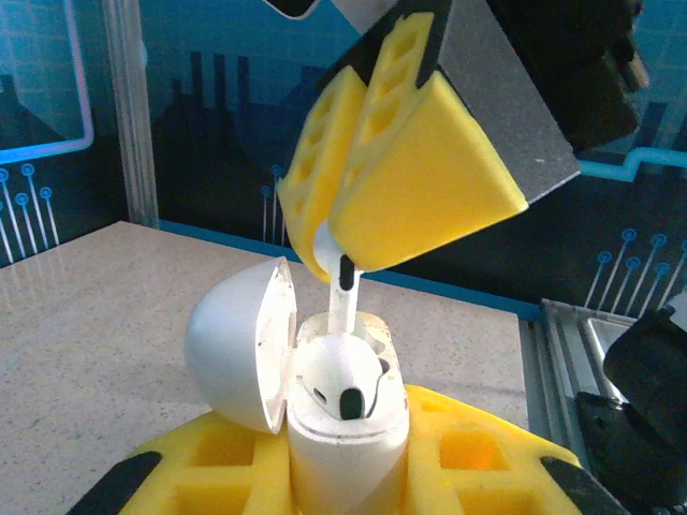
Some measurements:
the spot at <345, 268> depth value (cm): 8.9
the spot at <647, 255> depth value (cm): 57.0
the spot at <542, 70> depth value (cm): 11.5
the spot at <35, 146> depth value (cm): 60.1
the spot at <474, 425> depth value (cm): 6.8
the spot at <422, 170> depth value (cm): 8.3
